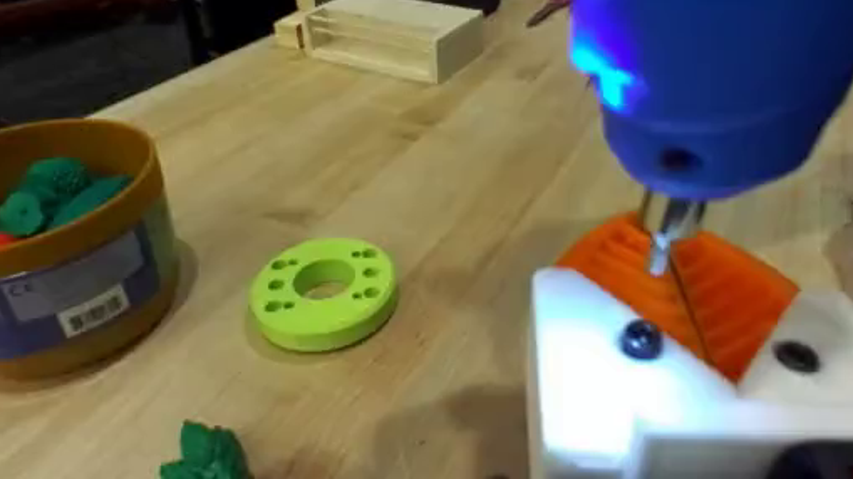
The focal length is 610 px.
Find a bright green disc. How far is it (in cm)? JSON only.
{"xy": [325, 287], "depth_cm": 40.0}
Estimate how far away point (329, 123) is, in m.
0.597
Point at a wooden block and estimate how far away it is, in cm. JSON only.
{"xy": [406, 37], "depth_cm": 68.5}
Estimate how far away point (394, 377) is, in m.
0.346
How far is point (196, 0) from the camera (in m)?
2.588
